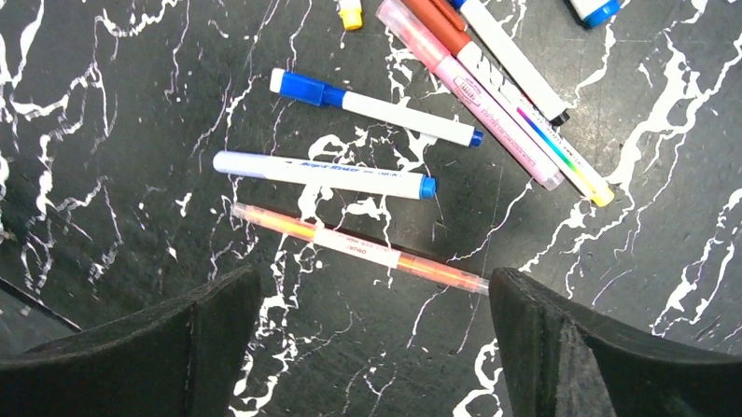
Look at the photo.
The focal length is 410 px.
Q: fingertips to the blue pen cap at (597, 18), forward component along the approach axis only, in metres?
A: ~0.093 metres
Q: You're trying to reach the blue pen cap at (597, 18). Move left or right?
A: Right
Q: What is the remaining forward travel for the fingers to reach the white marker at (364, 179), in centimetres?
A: ~7.4 centimetres
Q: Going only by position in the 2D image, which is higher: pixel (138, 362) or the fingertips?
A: The fingertips
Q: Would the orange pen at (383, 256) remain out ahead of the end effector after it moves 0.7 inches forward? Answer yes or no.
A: Yes
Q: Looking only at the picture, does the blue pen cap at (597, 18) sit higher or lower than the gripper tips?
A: Higher
